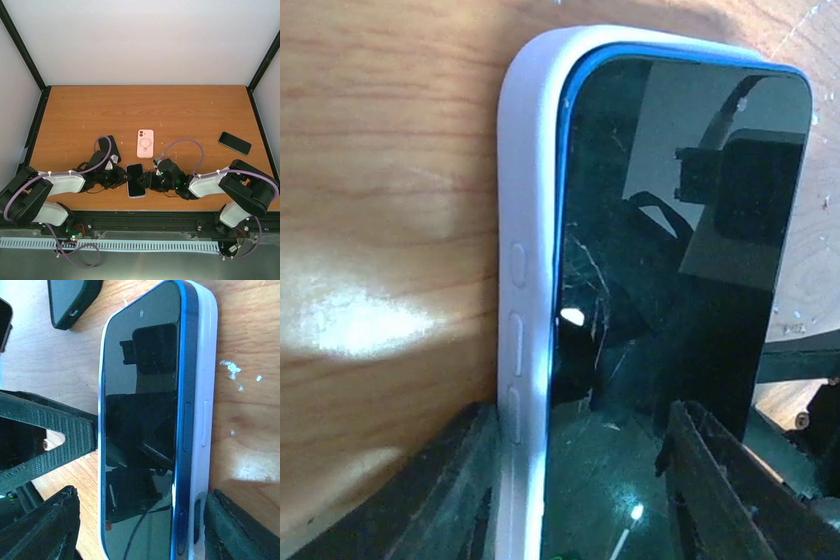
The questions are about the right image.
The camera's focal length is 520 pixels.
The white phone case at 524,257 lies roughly 0.037 metres from the fingertips.
